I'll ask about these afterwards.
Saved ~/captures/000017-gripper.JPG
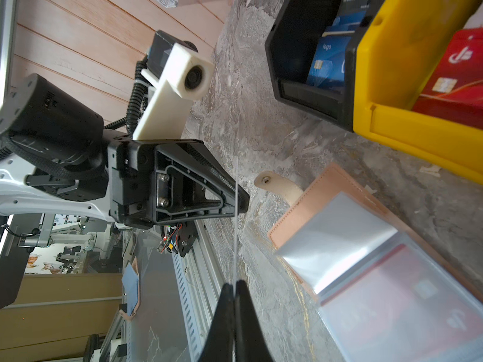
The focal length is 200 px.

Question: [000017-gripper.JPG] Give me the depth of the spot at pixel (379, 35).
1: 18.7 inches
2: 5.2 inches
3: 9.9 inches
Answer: 2: 5.2 inches

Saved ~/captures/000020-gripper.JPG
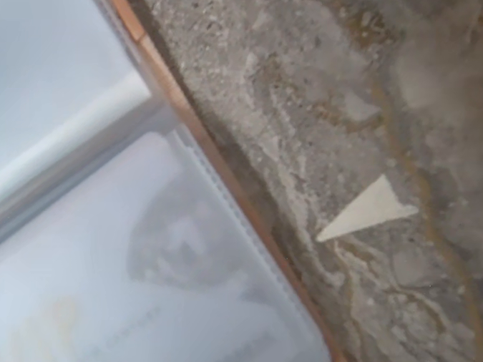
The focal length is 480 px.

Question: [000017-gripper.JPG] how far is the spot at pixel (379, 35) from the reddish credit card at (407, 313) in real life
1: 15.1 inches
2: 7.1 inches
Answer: 2: 7.1 inches

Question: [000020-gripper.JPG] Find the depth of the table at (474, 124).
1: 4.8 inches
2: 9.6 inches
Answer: 1: 4.8 inches

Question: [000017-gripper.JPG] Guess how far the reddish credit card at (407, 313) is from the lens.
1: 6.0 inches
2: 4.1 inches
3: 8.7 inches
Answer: 1: 6.0 inches

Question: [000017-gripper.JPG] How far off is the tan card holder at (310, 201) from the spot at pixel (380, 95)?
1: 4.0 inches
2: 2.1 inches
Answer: 1: 4.0 inches

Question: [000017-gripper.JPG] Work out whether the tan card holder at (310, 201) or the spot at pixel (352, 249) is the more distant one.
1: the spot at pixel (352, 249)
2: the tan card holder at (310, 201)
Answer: 2: the tan card holder at (310, 201)

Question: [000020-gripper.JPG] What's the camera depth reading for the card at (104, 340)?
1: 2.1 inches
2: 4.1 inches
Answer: 2: 4.1 inches

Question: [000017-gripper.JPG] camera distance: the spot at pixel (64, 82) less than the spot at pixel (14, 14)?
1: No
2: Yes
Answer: 1: No

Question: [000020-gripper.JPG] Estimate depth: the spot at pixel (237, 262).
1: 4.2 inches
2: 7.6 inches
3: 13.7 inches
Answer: 1: 4.2 inches

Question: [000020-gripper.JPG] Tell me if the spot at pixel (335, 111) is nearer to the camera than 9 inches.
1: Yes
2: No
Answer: 1: Yes

